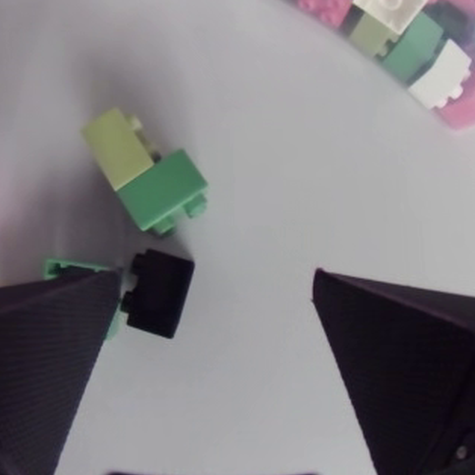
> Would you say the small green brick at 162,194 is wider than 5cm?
Nope
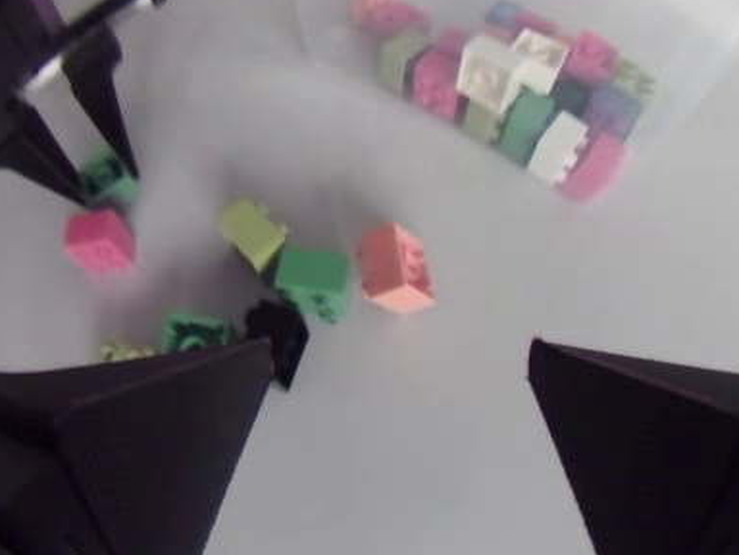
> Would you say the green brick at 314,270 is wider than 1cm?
Yep
